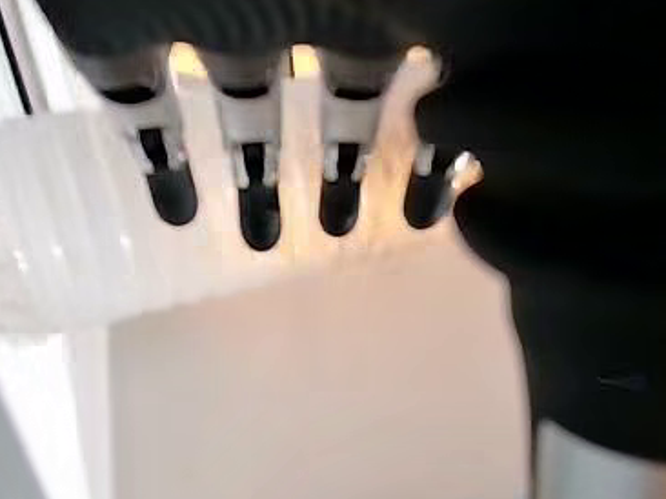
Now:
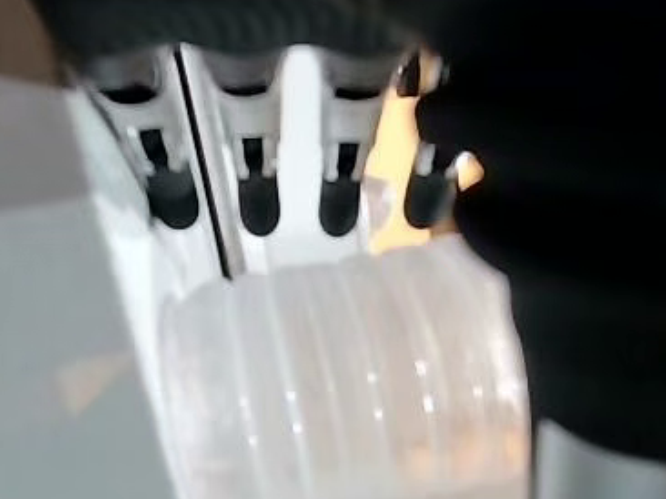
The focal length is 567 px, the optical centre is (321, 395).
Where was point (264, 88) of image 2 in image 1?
on the gripper
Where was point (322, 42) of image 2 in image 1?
on the gripper
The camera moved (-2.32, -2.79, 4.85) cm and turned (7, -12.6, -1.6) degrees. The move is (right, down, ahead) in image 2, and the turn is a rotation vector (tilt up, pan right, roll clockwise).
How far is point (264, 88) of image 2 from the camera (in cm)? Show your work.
Match in image 1: it moves with the camera, so can't triangulate
Depth by eye ≈ 11.8 cm
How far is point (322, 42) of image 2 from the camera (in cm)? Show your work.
Match in image 1: it moves with the camera, so can't triangulate
Depth by eye ≈ 6.7 cm
